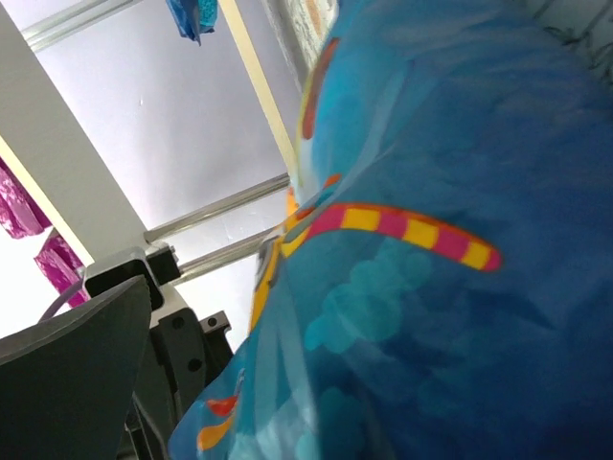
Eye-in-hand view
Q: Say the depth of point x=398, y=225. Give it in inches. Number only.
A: 2.8
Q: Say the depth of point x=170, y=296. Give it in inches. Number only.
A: 10.9
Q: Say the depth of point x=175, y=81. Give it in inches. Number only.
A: 29.5
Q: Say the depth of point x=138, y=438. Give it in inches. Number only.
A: 9.1
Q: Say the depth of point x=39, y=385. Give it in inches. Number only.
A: 2.9
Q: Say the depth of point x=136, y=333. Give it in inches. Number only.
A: 5.0
